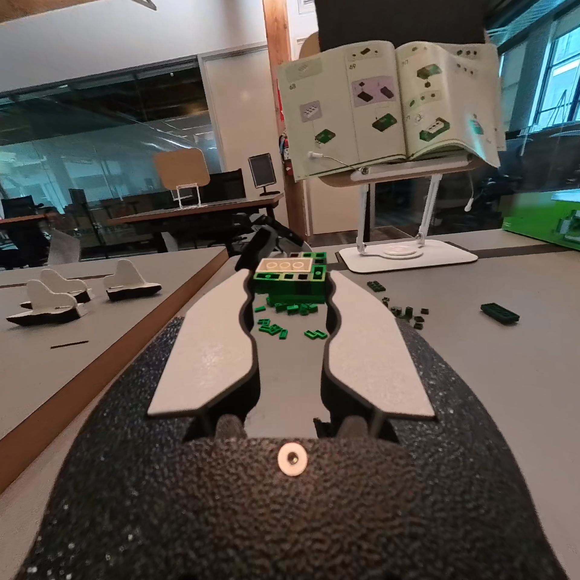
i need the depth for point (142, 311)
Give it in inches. 12.7in
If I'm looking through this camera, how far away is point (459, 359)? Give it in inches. 8.7in
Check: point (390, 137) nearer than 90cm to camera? Yes
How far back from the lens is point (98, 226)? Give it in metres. 4.082m
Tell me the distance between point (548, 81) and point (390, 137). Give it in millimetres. 6343mm
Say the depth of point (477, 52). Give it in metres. 0.408m
